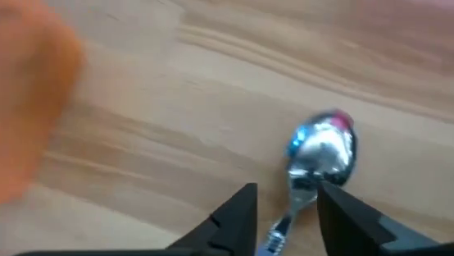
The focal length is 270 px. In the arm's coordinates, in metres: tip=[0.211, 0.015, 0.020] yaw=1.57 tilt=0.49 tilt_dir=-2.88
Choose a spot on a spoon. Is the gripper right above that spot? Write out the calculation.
Spoon: pixel (320, 152)
Where the gripper would land: (291, 190)
Error right in the picture ~ 0.015 m
Error up in the picture ~ 0.020 m
Picture right, in the arm's axes = (cos(yaw), sin(yaw)) = (cos(1.57), sin(1.57)) = (0.001, 1.000)
Picture up, in the arm's axes = (-sin(yaw), cos(yaw)) = (-1.000, 0.001)
Move = error right * picture right + error up * picture up = 0.015 * (0.001, 1.000) + 0.020 * (-1.000, 0.001) = (-0.020, 0.015) m
Goal = tip + move = (0.211, 0.015) + (-0.020, 0.015) = (0.191, 0.030) m
Length of the move = sqrt((-0.020)**2 + 0.015**2) = 0.025 m
Lined up (within 0.02 m)? 0.025 >= 0.02, so no
